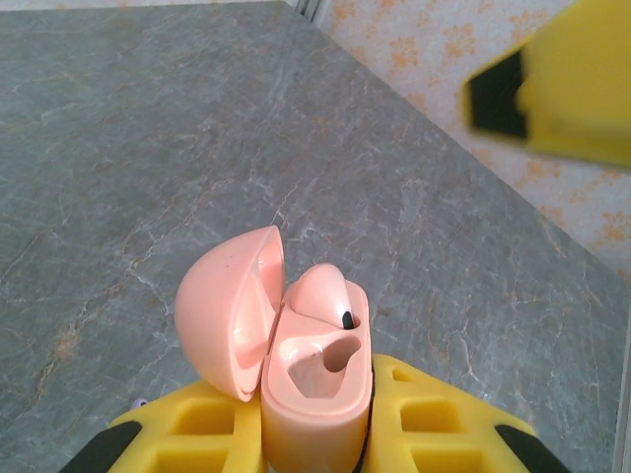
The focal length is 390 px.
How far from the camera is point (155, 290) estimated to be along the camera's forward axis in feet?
0.898

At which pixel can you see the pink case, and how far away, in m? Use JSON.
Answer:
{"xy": [297, 378], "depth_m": 0.075}

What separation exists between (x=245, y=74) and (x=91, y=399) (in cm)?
40.0

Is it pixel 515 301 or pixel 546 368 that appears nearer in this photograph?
pixel 546 368

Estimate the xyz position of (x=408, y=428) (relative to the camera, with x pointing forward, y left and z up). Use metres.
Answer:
(0.069, -0.018, -0.034)

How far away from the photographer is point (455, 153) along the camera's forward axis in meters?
0.572

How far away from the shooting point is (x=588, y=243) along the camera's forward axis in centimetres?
58.7

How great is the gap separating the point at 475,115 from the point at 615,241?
0.614 meters

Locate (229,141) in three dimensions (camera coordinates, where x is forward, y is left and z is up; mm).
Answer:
(398, 84, 99)

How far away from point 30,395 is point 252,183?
0.771ft

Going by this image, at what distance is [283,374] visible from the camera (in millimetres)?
70

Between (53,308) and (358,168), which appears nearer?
(53,308)

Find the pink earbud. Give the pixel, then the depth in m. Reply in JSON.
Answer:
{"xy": [324, 294], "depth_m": 0.086}

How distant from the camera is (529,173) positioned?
599mm

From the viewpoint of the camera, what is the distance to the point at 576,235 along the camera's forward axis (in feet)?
1.942

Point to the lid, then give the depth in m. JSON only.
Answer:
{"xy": [229, 310], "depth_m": 0.064}

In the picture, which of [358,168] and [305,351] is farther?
[358,168]

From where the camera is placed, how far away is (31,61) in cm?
36.0

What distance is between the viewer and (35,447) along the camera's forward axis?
0.653ft

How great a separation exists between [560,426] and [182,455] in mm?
393
